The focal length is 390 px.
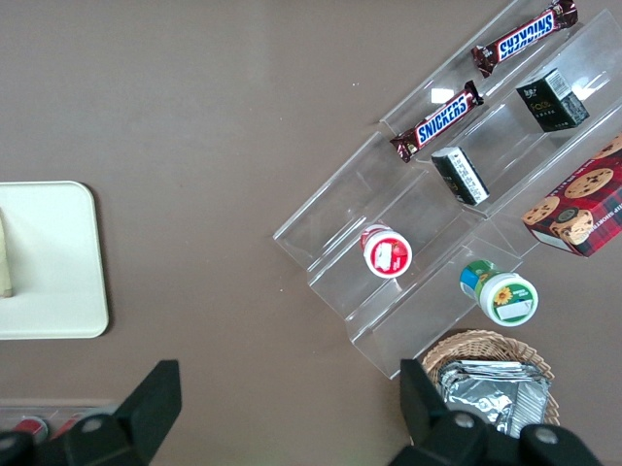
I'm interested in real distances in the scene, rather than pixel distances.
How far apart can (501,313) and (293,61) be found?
1.436 feet

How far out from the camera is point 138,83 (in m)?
0.58

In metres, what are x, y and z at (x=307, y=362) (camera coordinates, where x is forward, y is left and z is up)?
(0.648, 0.016, -0.223)

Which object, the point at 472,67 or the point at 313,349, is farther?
the point at 313,349

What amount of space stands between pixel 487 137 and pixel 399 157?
0.14 m

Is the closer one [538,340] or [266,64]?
[266,64]

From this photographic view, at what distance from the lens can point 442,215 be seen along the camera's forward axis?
0.61m

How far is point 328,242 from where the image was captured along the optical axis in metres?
0.61

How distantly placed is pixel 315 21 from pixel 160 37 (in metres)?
0.23

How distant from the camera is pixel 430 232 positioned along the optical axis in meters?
0.61

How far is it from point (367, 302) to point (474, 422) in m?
0.50

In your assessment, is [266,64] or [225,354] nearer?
[266,64]

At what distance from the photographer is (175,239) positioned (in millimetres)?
617

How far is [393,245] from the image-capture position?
412 mm

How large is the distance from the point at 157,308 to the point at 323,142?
0.38 m

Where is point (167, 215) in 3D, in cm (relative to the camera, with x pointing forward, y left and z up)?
(61.1, 23.6, 2.4)

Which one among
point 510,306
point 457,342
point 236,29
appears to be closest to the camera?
point 510,306

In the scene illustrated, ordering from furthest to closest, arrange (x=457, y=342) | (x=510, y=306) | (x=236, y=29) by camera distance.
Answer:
(x=457, y=342) → (x=236, y=29) → (x=510, y=306)

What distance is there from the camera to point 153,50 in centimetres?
57.0

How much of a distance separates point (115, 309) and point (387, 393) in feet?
1.57

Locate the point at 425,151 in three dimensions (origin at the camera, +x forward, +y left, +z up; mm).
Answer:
(566, -159, 115)

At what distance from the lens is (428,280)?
1.669 feet

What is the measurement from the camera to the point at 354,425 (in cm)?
66.8
